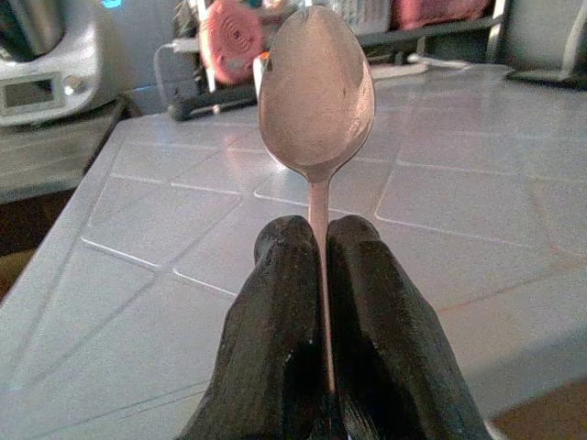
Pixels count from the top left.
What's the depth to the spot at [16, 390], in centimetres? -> approximately 15.4cm
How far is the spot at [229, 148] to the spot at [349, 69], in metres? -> approximately 0.329m
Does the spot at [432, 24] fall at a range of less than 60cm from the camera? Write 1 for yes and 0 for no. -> 0
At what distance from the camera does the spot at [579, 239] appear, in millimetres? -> approximately 204mm
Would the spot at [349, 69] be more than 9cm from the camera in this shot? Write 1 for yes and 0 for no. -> 1
